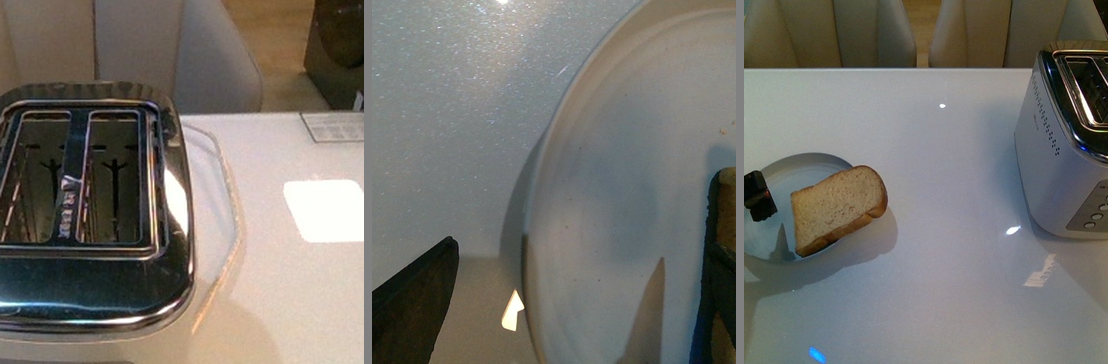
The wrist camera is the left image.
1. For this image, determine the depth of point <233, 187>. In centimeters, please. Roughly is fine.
Depth: 66 centimeters.
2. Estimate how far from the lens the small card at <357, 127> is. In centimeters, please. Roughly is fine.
Around 78 centimeters.
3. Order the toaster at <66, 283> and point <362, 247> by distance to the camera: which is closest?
The toaster at <66, 283>, by the look of it.
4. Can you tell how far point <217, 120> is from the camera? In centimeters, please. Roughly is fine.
Somewhere near 79 centimeters.
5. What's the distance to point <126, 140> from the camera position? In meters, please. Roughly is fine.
That's 0.44 meters.
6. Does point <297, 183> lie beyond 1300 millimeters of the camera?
No.
